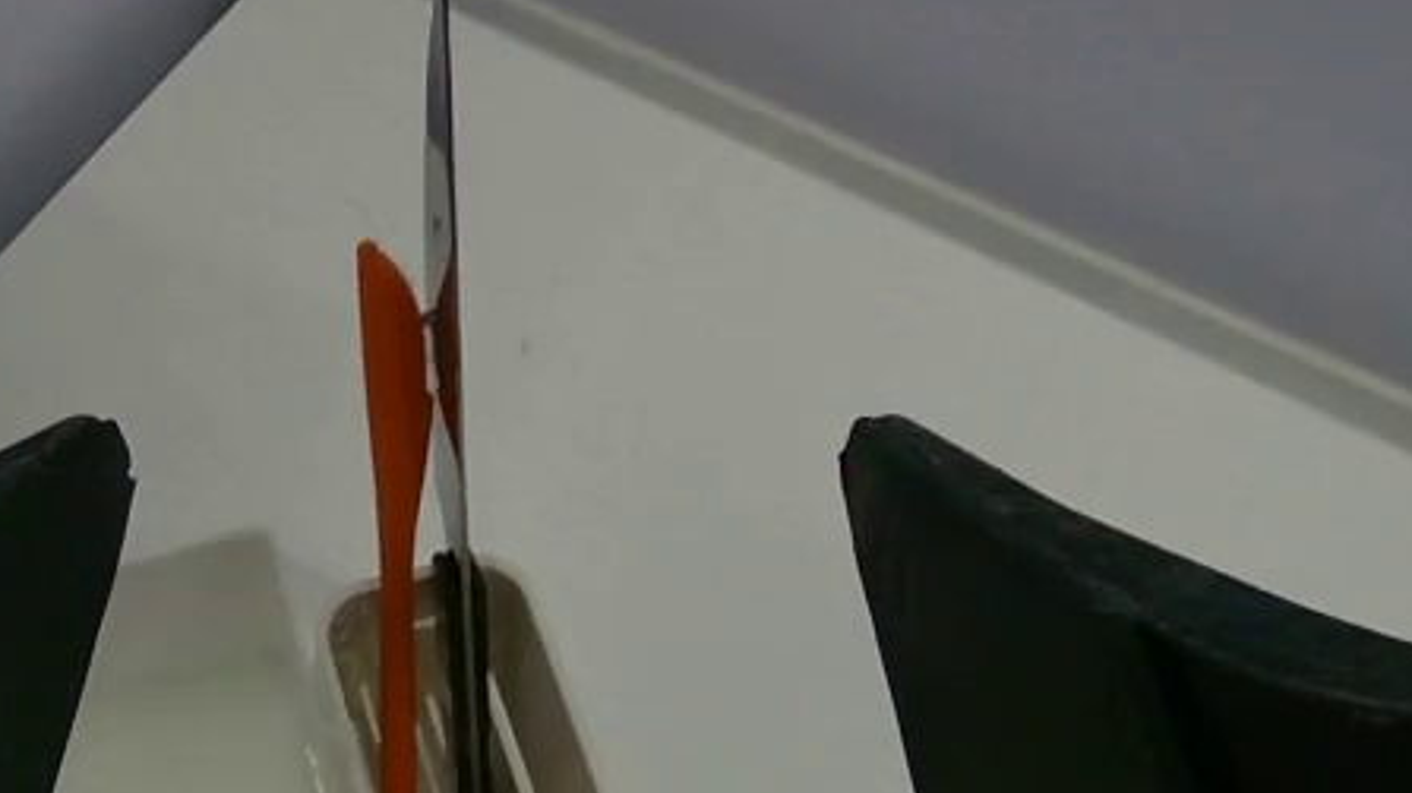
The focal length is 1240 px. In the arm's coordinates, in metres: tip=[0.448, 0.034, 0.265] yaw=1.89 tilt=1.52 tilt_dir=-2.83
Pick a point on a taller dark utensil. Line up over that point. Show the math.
Taller dark utensil: pixel (450, 229)
Where the gripper would land: (413, 736)
Error right in the picture ~ -0.004 m
Error up in the picture ~ 0.051 m
Picture right, in the arm's axes = (cos(yaw), sin(yaw)) = (cos(1.89), sin(1.89)) = (-0.314, 0.949)
Picture up, in the arm's axes = (-sin(yaw), cos(yaw)) = (-0.949, -0.314)
Move = error right * picture right + error up * picture up = -0.004 * (-0.314, 0.949) + 0.051 * (-0.949, -0.314) = (-0.047, -0.020) m
Goal = tip + move = (0.448, 0.034) + (-0.047, -0.020) = (0.401, 0.014) m
Length of the move = sqrt((-0.047)**2 + (-0.020)**2) = 0.051 m
Lined up before moving (within 0.02 m)? 0.051 >= 0.02, so no
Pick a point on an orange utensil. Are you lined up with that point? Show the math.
Orange utensil: pixel (390, 576)
Where the gripper would land: (413, 736)
Error right in the picture ~ -0.008 m
Error up in the picture ~ 0.025 m
Picture right, in the arm's axes = (cos(yaw), sin(yaw)) = (cos(1.89), sin(1.89)) = (-0.314, 0.949)
Picture up, in the arm's axes = (-sin(yaw), cos(yaw)) = (-0.949, -0.314)
Move = error right * picture right + error up * picture up = -0.008 * (-0.314, 0.949) + 0.025 * (-0.949, -0.314) = (-0.021, -0.015) m
Goal = tip + move = (0.448, 0.034) + (-0.021, -0.015) = (0.427, 0.019) m
Length of the move = sqrt((-0.021)**2 + (-0.015)**2) = 0.026 m
Lined up (within 0.02 m)? 0.026 >= 0.02, so no
